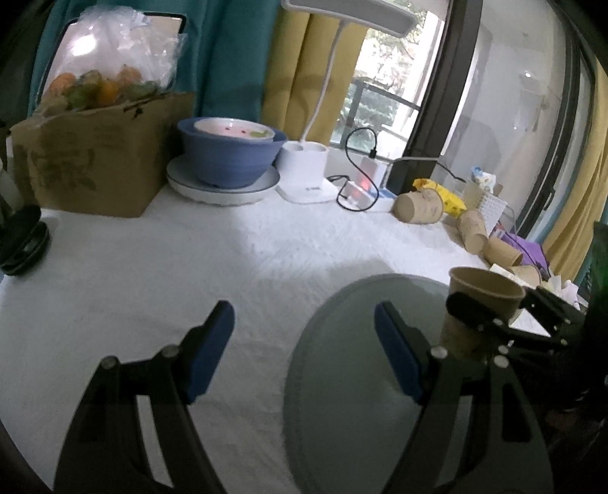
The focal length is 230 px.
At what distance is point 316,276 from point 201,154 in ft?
0.661

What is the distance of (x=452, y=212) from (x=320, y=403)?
0.489 metres

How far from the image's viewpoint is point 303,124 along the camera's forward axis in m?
0.356

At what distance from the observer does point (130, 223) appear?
215 millimetres

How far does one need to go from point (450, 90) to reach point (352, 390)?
0.621m

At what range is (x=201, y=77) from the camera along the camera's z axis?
0.993 ft

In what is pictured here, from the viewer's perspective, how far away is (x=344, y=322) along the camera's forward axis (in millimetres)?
194

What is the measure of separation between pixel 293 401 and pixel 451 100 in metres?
0.642

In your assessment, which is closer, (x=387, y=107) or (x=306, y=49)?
(x=306, y=49)

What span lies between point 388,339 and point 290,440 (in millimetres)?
91

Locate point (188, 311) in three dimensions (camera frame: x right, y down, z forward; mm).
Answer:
(-89, 52, 162)

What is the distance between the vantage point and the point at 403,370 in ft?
0.247

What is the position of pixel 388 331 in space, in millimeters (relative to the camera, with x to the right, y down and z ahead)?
(39, 39, 96)

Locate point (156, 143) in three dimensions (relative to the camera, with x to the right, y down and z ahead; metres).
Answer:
(-0.180, -0.127, 0.228)

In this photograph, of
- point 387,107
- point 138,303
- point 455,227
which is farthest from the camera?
point 387,107

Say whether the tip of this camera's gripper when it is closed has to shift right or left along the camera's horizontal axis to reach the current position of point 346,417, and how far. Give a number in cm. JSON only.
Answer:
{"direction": "right", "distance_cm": 3.1}

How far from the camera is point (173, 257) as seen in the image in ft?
0.656

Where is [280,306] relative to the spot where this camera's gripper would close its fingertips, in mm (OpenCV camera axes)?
(-18, 17, 63)

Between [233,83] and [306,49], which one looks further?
[233,83]

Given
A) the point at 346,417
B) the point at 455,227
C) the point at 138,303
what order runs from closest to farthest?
the point at 346,417
the point at 138,303
the point at 455,227

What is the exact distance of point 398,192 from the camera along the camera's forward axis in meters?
0.426

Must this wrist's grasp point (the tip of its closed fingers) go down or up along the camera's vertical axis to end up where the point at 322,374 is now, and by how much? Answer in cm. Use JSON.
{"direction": "down", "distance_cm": 5.9}

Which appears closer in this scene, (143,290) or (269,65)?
(143,290)

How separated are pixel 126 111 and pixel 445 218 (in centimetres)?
59.0

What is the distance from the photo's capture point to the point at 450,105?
0.404 metres

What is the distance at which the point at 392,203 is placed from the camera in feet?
1.351

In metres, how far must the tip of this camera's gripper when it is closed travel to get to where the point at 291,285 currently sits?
0.086
